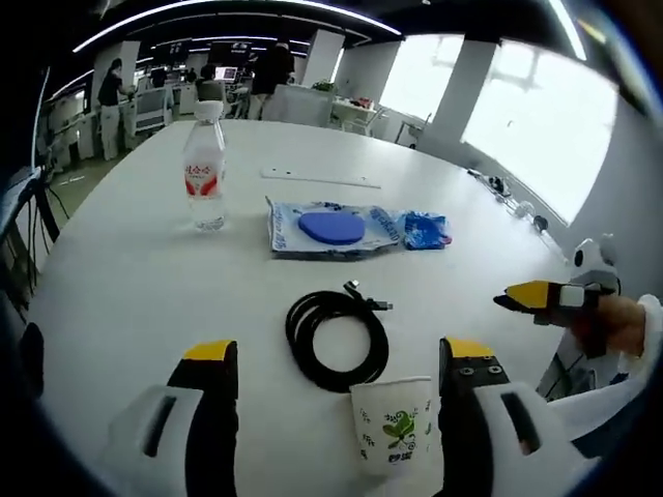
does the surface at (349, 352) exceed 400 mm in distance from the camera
no
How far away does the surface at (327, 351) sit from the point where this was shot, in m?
The camera is 0.200 m from the surface at (327, 351).
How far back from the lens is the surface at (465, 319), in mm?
Maybe 277 mm.
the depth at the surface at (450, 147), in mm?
It's roughly 2426 mm from the lens.
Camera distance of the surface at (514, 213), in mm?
Looks like 952 mm.
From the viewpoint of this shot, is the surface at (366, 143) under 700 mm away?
no
